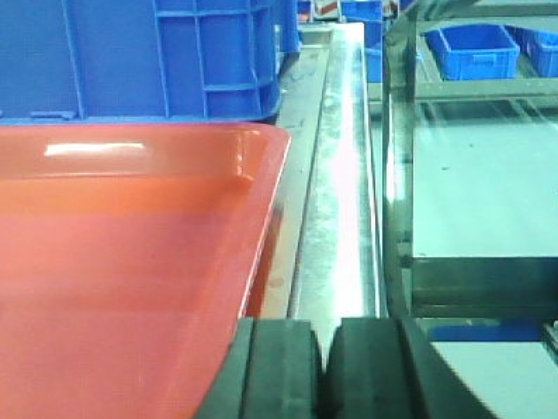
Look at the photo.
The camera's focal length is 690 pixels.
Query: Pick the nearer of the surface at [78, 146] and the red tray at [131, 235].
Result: red tray at [131, 235]
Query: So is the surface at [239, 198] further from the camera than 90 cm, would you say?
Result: Nope.
